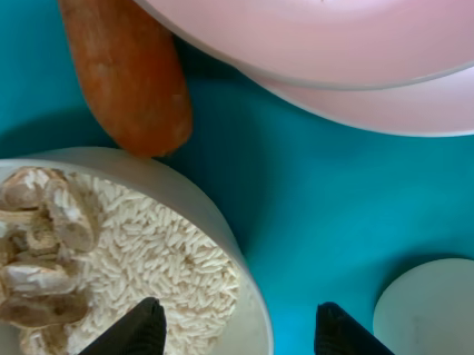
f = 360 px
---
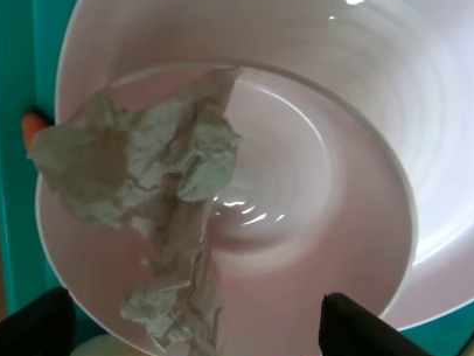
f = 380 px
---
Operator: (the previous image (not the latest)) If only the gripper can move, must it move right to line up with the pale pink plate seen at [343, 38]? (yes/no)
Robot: yes
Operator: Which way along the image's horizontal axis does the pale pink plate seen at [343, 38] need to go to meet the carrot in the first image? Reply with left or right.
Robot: left
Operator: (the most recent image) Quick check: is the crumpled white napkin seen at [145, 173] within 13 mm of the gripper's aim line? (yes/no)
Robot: no
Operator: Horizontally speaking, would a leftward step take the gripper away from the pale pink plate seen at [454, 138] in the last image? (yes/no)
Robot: yes
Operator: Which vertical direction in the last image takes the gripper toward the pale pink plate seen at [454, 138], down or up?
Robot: up
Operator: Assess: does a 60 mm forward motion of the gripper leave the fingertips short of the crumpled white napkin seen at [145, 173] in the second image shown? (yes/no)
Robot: no
